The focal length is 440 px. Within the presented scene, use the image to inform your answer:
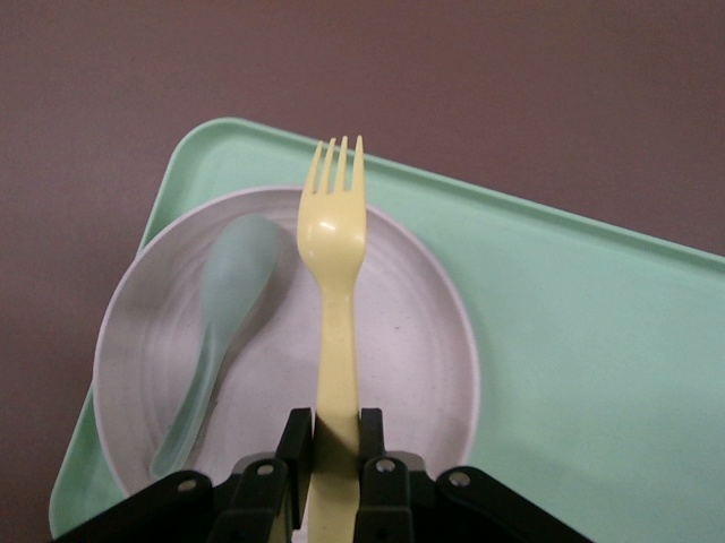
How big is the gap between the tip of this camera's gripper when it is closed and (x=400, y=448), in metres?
0.075

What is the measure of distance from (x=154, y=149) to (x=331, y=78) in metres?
0.117

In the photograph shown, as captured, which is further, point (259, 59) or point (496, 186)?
point (259, 59)

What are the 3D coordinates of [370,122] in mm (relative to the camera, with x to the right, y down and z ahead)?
(3, -87, 253)

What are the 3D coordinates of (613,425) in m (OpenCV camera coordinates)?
(0.125, 0.077, 0.219)

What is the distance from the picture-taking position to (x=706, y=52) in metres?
0.235

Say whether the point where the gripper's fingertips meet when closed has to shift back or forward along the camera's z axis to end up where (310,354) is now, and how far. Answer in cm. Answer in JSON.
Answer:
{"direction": "forward", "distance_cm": 7.1}

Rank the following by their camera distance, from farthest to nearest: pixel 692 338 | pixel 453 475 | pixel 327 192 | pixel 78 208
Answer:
pixel 78 208 → pixel 692 338 → pixel 327 192 → pixel 453 475

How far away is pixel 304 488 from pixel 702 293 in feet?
0.706

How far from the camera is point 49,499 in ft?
0.838

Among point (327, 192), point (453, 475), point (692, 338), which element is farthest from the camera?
point (692, 338)

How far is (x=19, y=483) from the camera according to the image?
0.848 feet

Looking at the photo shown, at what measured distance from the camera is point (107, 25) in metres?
0.282

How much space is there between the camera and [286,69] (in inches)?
10.36

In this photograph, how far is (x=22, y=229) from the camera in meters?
0.275

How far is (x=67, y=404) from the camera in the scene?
0.260 metres

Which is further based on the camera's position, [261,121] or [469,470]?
[261,121]

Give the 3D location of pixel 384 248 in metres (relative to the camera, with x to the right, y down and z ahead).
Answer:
(0.010, -0.013, 0.232)

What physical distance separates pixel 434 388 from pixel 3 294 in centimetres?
27.0

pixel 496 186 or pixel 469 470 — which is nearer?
pixel 469 470

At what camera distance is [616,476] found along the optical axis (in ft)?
0.710

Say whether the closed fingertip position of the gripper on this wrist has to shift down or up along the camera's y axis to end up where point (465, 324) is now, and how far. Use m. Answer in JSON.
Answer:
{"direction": "up", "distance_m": 0.034}

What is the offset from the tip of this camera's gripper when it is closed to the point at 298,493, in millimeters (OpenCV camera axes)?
(-9, 4, -37)

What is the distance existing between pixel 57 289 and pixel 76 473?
109mm

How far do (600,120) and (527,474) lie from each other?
0.633 feet

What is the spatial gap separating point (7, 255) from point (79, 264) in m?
0.052

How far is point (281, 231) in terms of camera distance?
0.233 m
